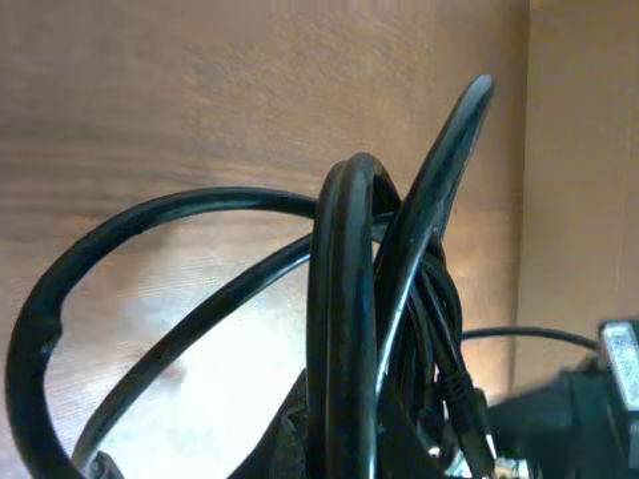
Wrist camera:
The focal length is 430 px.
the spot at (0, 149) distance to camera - 18.5 centimetres.
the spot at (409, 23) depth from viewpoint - 44.4 centimetres.
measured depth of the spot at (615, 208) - 75.6 centimetres.
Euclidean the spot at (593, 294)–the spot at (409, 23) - 64.7 centimetres.
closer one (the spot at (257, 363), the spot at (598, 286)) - The spot at (257, 363).
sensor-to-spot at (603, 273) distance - 77.7 centimetres.
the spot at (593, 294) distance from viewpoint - 79.1 centimetres.
